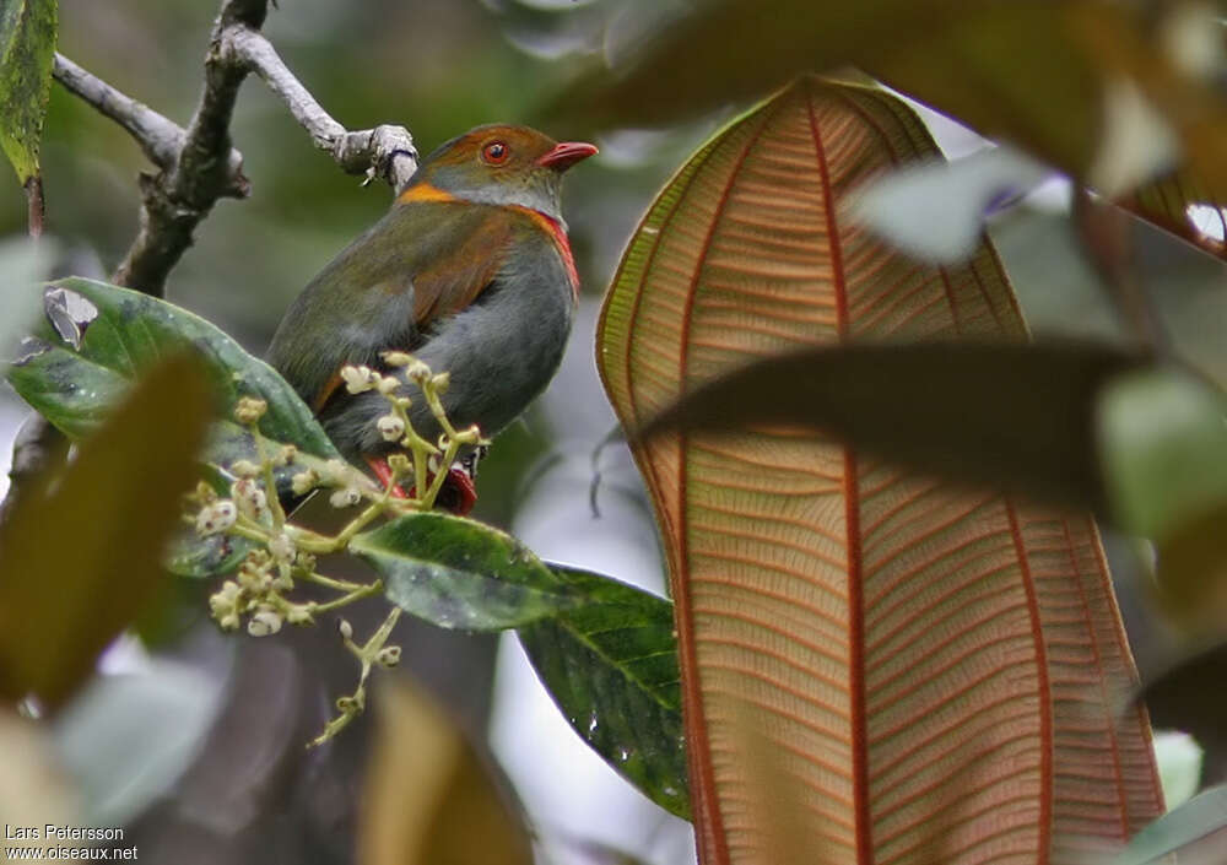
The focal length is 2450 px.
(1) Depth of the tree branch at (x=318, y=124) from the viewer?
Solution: 76.1 centimetres
